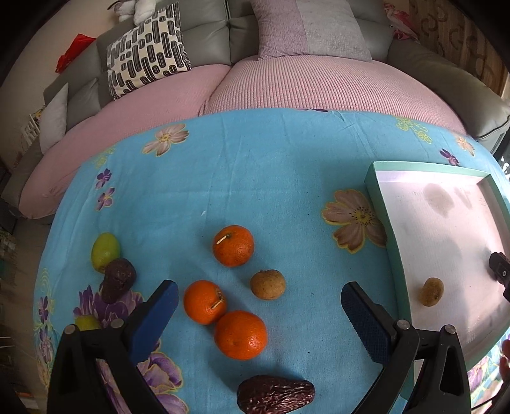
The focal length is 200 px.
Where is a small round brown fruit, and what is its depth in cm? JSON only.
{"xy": [266, 283], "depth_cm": 13.9}
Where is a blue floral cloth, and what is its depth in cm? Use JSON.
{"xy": [284, 174], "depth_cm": 21.3}
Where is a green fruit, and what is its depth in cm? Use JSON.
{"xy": [107, 246], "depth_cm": 17.3}
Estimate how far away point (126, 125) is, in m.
0.379
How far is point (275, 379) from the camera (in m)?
0.106
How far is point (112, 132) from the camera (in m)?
0.383
